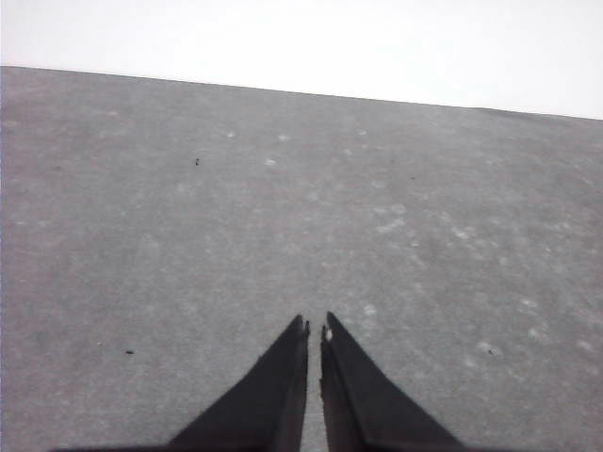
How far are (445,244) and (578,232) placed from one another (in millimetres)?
153

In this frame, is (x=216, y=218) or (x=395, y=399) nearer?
(x=395, y=399)

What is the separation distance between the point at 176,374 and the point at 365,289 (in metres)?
0.143

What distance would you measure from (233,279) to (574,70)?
0.697 m

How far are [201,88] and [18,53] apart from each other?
266 millimetres

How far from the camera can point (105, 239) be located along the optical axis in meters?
0.328

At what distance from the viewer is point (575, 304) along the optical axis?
33.1cm

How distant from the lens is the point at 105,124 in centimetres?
50.3

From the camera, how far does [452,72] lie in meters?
0.695

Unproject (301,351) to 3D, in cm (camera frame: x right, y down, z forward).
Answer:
(-0.3, 3.0, 10.3)

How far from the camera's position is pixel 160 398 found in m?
0.224

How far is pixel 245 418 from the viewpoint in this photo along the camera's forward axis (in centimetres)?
7.5

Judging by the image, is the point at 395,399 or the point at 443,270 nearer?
the point at 395,399

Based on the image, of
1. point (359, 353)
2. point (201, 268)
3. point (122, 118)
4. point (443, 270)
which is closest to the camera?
point (359, 353)

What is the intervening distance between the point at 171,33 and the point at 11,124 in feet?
0.859

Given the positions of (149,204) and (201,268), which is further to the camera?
(149,204)

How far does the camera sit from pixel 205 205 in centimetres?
38.4

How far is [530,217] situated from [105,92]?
562mm

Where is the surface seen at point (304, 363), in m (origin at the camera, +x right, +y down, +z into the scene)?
(-0.002, 0.034, 0.105)

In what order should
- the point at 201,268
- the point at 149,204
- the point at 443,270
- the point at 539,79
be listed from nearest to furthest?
the point at 201,268 → the point at 443,270 → the point at 149,204 → the point at 539,79

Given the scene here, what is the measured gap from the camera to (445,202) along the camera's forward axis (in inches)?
17.53

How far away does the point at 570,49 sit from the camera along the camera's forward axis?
68.7cm

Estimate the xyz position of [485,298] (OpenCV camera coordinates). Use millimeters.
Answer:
(130, 55, 324)
